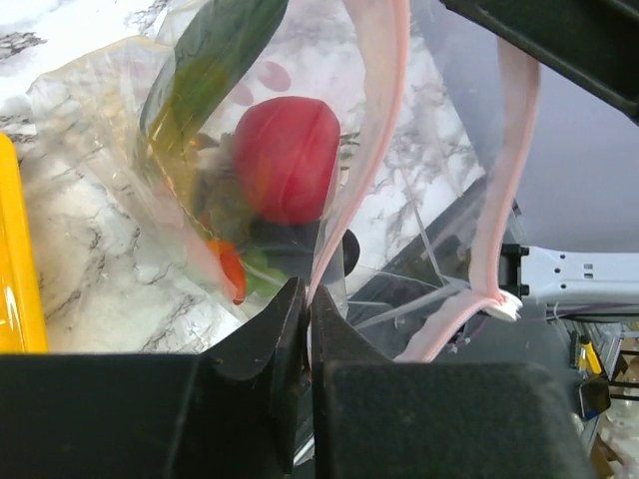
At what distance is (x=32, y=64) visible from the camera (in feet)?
1.091

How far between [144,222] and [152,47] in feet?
0.596

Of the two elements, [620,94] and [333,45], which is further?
[333,45]

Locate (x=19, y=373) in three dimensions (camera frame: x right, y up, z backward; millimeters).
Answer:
(-26, -11, -33)

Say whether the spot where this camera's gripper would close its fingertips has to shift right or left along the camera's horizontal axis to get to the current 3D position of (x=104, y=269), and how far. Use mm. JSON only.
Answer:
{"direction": "left", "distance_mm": 186}

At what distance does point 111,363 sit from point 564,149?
2.534 ft

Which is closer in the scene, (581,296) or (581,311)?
(581,296)

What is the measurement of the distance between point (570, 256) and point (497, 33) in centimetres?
37.6

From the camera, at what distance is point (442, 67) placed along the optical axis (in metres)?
0.694

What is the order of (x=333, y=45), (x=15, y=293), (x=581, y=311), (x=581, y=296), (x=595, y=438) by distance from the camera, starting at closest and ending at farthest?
(x=15, y=293)
(x=581, y=296)
(x=333, y=45)
(x=581, y=311)
(x=595, y=438)

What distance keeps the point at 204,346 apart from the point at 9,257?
18.0 cm

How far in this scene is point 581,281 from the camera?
16.62 inches

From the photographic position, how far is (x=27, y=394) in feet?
0.106

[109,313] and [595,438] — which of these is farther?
[595,438]

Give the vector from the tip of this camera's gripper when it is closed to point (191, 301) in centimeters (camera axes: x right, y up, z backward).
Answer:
(-12.2, -3.8, -23.3)

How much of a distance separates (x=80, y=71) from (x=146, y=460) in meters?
0.422

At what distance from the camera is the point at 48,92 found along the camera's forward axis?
33.6 cm

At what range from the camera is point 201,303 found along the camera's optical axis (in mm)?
387

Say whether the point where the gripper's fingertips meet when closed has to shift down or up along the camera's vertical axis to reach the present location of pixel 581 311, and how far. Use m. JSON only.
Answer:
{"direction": "down", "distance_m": 0.110}

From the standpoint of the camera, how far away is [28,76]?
329mm

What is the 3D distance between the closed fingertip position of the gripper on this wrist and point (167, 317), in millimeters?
264

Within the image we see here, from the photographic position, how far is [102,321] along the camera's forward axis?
1.100ft

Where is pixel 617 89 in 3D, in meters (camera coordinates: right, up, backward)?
(0.106, 0.055, -0.138)

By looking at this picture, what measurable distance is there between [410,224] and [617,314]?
17.31 inches

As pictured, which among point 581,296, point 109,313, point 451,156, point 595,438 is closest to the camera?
point 109,313

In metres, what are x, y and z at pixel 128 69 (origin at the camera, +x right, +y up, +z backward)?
(-0.189, 0.171, -0.378)

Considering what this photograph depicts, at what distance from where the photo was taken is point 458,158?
0.683 metres
